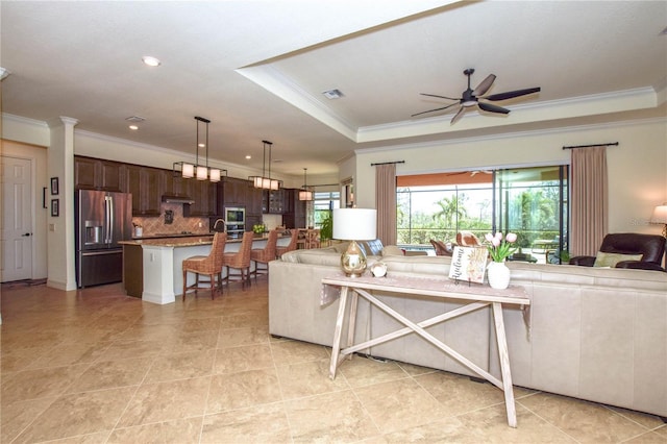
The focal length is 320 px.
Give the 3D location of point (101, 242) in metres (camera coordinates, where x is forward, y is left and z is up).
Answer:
(5.36, 3.94, -0.35)

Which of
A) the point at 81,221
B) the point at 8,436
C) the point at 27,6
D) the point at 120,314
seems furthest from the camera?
the point at 81,221

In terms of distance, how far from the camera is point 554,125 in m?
4.99

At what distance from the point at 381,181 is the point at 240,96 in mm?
3573

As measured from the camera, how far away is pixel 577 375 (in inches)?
78.4

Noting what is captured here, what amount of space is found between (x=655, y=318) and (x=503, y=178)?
4.38 metres

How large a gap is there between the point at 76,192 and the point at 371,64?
5.01 meters

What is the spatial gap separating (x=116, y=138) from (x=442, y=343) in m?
6.63

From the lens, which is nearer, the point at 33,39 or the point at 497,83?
the point at 33,39

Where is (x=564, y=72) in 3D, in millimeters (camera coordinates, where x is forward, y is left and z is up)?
(3670, -2686, 1740)

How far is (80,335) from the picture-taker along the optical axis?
10.3 feet

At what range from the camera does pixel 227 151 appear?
277 inches

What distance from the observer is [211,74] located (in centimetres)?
330

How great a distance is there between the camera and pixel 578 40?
3.01 metres

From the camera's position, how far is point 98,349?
111 inches

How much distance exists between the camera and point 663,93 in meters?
4.01

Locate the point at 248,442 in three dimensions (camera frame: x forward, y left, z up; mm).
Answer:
(1671, 450, -1168)

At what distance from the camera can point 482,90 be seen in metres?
3.21

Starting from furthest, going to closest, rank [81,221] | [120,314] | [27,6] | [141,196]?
[141,196] > [81,221] > [120,314] > [27,6]

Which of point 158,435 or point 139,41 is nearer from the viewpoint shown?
point 158,435

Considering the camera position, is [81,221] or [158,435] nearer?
[158,435]

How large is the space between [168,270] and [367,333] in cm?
313

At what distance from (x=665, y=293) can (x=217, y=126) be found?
543 centimetres
